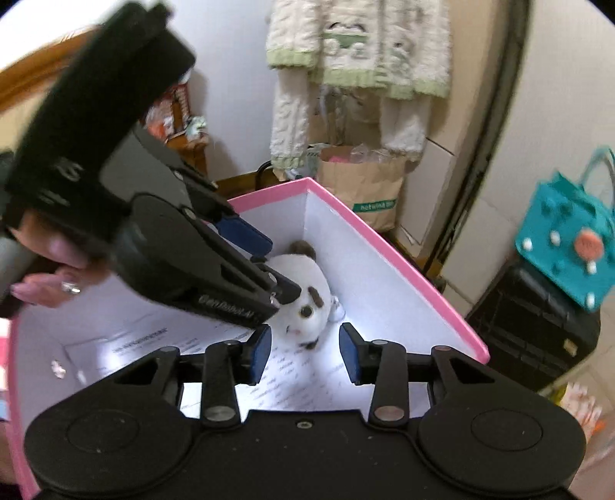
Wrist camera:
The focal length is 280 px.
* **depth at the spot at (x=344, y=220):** 23.2 centimeters
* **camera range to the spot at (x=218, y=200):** 19.0 centimeters
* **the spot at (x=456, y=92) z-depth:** 76.5 centimeters
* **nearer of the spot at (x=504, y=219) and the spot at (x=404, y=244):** the spot at (x=504, y=219)
